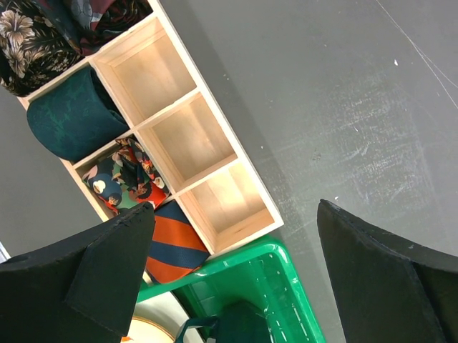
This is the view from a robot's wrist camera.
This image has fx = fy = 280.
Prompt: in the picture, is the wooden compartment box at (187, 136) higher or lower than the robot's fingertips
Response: Higher.

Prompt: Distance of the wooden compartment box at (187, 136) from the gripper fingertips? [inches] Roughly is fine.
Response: 7 in.

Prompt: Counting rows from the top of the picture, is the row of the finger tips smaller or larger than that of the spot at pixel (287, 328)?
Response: Smaller.

